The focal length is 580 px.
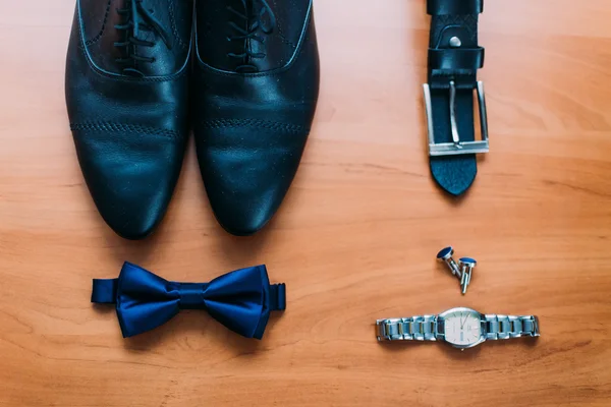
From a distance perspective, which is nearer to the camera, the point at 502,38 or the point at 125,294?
the point at 125,294

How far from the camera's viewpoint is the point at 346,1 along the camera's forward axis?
75 centimetres

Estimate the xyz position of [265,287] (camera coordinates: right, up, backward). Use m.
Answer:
(-0.05, -0.10, -0.66)

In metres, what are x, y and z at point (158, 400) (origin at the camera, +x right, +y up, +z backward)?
(-0.17, -0.23, -0.67)

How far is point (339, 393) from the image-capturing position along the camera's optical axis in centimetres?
69

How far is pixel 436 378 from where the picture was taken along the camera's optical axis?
2.31ft

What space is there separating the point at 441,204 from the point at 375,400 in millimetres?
252

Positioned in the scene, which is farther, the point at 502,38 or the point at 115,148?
the point at 502,38

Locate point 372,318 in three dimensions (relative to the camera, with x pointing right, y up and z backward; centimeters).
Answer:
(8, -14, -70)

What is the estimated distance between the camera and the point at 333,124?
73 centimetres

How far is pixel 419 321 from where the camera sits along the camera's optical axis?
27.5 inches

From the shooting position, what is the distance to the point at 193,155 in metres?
0.70

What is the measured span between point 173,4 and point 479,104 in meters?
0.39

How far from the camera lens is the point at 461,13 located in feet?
2.36

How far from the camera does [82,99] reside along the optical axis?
0.65 m

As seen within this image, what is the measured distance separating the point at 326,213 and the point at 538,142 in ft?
0.96

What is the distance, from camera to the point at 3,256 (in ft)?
2.21

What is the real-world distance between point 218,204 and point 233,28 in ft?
0.65

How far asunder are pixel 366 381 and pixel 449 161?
29 cm

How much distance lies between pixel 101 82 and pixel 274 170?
0.21 meters
